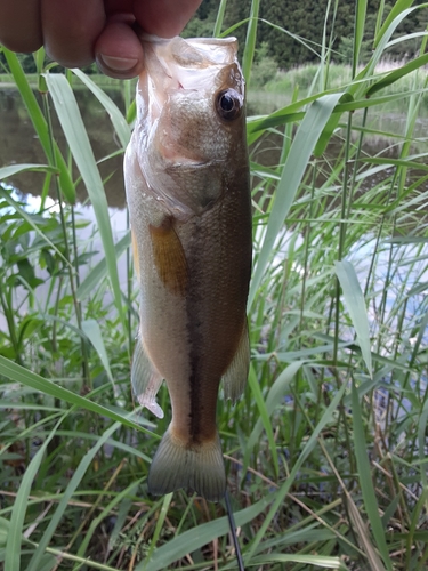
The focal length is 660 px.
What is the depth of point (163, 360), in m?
0.412
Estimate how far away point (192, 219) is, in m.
0.388
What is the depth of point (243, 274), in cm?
39.5
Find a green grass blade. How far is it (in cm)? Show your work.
Pixel: (87, 171)
Opposite edges: (57, 75), (123, 327)
Size in pixels = sqrt((123 - 57)**2 + (327 - 75)**2) = 260 px
True size ~ 17.0 cm
Depth = focal length * true size / size in pixels = 660 * 17.0 / 260 = 43.2 cm
